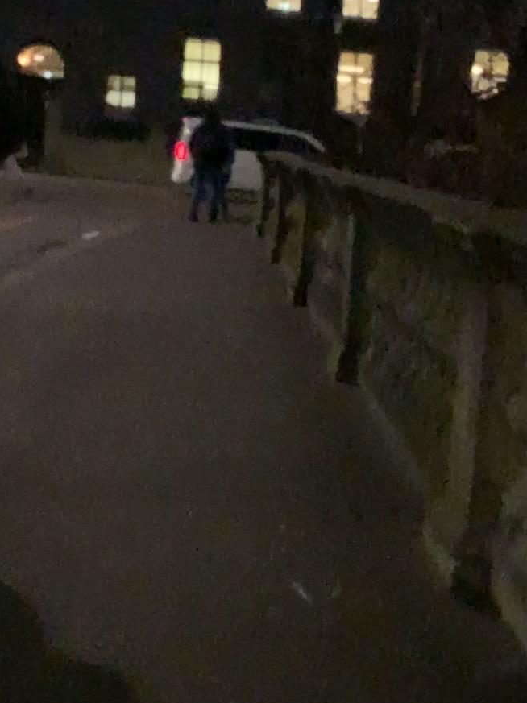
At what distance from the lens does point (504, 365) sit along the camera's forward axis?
3833mm

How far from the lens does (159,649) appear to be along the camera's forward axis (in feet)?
10.6

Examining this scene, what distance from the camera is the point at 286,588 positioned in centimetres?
368

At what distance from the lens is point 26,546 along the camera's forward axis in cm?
396

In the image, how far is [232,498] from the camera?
4.55m

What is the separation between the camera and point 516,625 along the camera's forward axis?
3.25 meters
